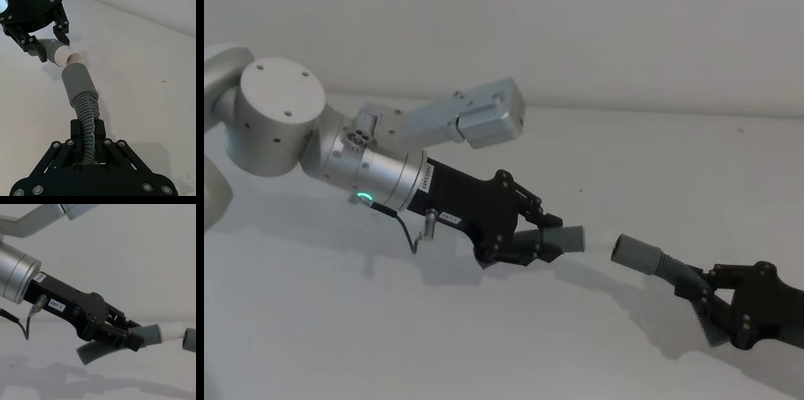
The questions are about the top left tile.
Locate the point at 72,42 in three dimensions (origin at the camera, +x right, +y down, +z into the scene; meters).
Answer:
(-0.062, -0.132, 0.449)

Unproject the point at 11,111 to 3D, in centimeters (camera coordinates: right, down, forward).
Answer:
(-14.1, 2.2, 29.7)

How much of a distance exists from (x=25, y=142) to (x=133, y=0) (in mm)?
429

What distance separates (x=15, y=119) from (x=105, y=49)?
0.782ft

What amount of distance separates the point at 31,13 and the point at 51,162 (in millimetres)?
183

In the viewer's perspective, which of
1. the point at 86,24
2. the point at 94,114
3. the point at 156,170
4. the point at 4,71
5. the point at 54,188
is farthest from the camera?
the point at 86,24

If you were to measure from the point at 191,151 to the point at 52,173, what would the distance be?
0.196 metres

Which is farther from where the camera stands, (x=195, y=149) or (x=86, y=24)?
(x=86, y=24)

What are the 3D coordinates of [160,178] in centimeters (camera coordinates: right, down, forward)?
(3.6, 4.8, 11.4)

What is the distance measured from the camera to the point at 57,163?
13.0cm

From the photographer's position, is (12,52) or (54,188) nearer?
(54,188)

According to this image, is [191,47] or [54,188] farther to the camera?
[191,47]

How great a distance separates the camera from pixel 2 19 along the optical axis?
0.217m

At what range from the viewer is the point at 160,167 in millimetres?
228

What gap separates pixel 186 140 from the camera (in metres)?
0.259

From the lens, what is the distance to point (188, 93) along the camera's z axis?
1.044 ft

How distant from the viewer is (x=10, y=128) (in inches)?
10.87

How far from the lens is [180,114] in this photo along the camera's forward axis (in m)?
0.293

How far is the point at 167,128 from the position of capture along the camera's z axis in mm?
276

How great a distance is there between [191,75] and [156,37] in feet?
0.433

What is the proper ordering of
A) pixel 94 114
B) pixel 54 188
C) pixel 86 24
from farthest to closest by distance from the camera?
pixel 86 24
pixel 94 114
pixel 54 188

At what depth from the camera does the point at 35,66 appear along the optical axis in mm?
374

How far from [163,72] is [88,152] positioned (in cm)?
25.2
